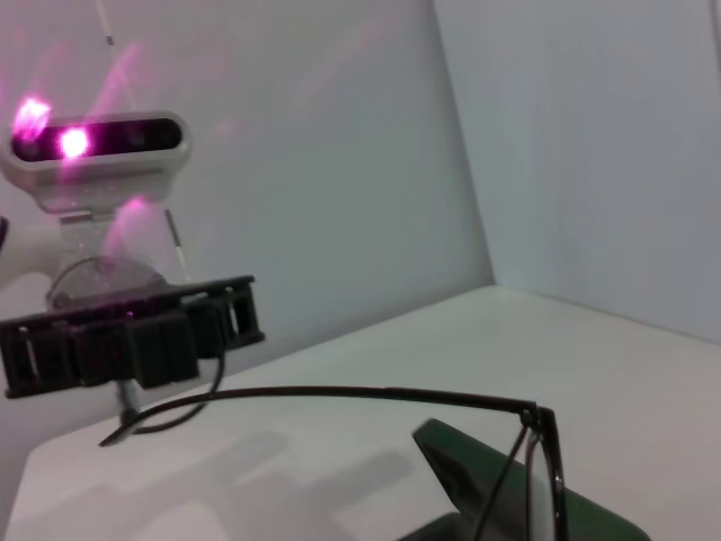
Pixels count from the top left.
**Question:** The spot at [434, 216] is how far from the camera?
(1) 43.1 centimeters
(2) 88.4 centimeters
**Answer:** 2

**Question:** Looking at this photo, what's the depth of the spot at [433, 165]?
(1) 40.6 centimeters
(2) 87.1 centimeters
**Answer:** 2

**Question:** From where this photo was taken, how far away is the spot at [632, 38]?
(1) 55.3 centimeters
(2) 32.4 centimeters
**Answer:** 1

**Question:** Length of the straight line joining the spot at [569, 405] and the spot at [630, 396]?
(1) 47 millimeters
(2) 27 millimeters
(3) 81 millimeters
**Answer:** 1

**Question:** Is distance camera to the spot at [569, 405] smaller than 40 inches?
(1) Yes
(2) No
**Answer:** 1

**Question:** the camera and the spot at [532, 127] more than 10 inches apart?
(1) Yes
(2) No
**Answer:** 1

